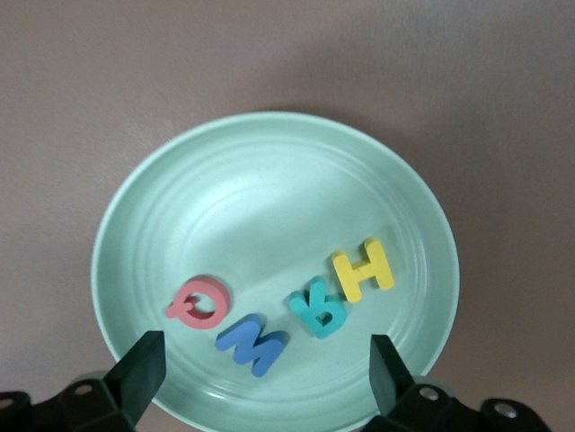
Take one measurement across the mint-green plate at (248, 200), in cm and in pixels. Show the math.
Physical size ~ 19.4 cm
Edge pixels: (92, 272), (457, 272)
Apparent size = 457 - 92 = 365 px
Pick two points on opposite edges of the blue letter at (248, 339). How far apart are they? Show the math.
Physical size ~ 3.6 cm
Edge pixels: (230, 327), (275, 359)
Apparent size = sqrt((275 - 230)**2 + (359 - 327)**2) = 55 px
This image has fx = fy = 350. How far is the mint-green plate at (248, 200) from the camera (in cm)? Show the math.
Distance = focal length * physical size / apparent size = 350 * 19.4 / 365 = 18.6 cm
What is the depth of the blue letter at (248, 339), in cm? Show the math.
Distance = focal length * physical size / apparent size = 350 * 3.6 / 55 = 22.9 cm
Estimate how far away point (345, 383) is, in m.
0.228
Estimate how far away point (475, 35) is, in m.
0.179
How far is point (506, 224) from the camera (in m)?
0.208
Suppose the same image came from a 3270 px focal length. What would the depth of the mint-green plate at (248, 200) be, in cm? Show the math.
Distance = focal length * physical size / apparent size = 3270 * 19.4 / 365 = 173.8 cm
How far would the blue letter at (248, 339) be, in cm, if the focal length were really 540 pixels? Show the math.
Distance = focal length * physical size / apparent size = 540 * 3.6 / 55 = 35.3 cm
